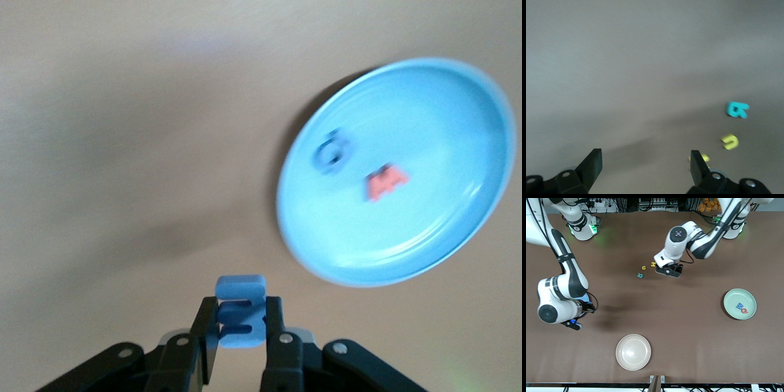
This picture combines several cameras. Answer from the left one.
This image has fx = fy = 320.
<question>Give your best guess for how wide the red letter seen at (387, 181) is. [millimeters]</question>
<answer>About 21mm, judging by the image.</answer>
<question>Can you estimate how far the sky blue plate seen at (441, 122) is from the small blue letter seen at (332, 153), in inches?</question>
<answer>It's about 3.7in.</answer>
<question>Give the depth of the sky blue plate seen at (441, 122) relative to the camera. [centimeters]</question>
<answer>Approximately 25.4cm.</answer>
